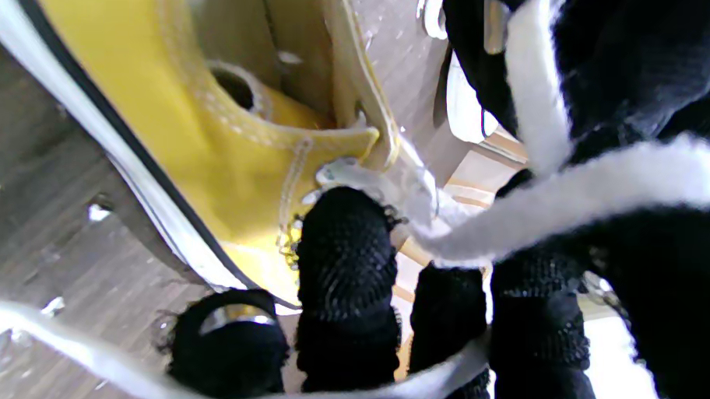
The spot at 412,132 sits 35 cm from the camera.
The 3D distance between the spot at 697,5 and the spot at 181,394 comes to 14 cm.
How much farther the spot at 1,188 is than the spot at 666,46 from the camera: 2 cm.
